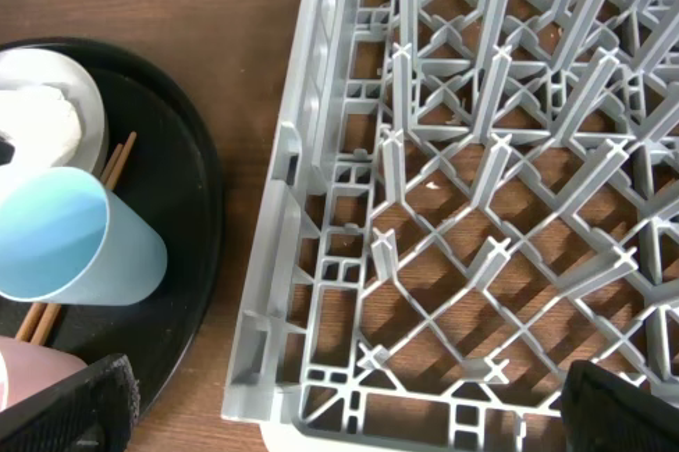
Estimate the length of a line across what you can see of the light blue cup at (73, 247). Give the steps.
Actual size ≈ 7.5 cm
Edges: (71, 304), (76, 169)
Size in pixels = √((76 − 71)² + (304 − 169)²) = 135 px
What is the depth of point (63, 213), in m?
0.277
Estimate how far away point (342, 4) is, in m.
0.311
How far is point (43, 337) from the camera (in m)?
0.309
